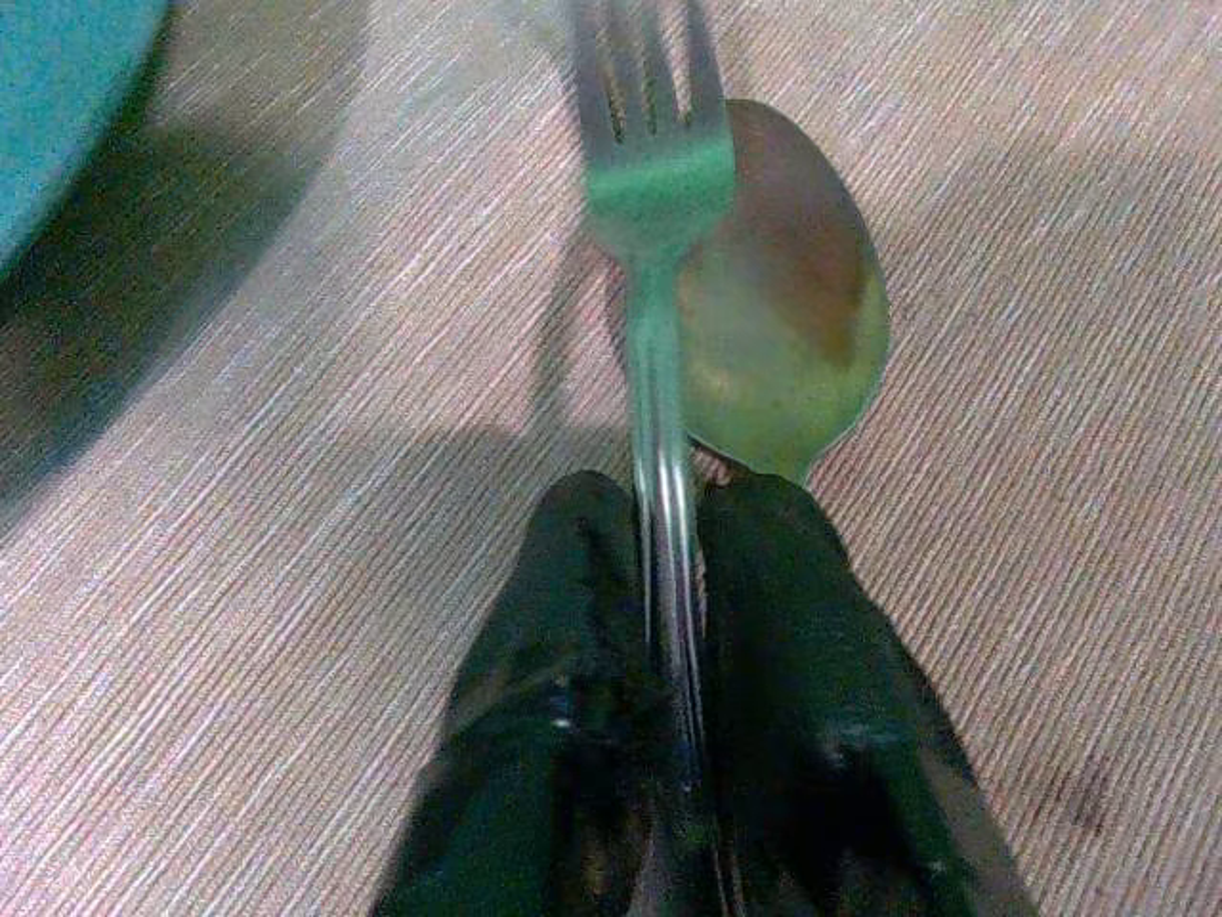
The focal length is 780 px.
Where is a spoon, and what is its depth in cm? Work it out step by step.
Position in the image: (783, 297)
Edges: (684, 267), (886, 323)
Size in pixels = √((886 − 684)² + (323 − 267)²) = 210 px
Real size ≈ 3.0 cm
Distance from the camera = focal length × real size ÷ size in pixels = 780 × 3.0 ÷ 210 = 11.1 cm
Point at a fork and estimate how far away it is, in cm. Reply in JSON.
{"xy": [659, 167], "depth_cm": 12.0}
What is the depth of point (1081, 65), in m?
0.130
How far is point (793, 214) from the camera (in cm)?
11.5
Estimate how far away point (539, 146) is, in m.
0.125
